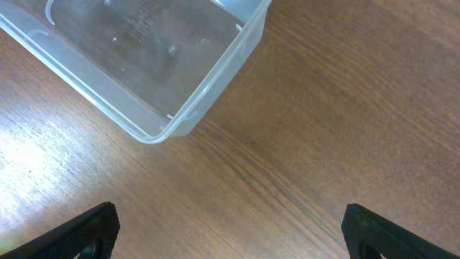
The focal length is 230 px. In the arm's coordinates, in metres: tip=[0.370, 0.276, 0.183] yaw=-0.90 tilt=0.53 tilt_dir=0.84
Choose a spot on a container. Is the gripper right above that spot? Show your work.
Container: pixel (151, 55)
Where the gripper would land: (244, 172)
Gap right in the picture ≈ -0.124 m
Gap up in the picture ≈ 0.154 m
Picture right, in the arm's axes = (cos(yaw), sin(yaw)) = (cos(-0.90), sin(-0.90)) = (0.622, -0.783)
Picture up, in the arm's axes = (-sin(yaw), cos(yaw)) = (0.783, 0.622)
Move = gap right · picture right + gap up · picture up = -0.124 · (0.622, -0.783) + 0.154 · (0.783, 0.622) = (0.043, 0.193) m
Goal = tip + move = (0.370, 0.276) + (0.043, 0.193) = (0.413, 0.469) m
Length of the move = √(0.043² + 0.193²) = 0.198 m
Lined up (within 0.02 m)? 0.198 ≥ 0.02, so no
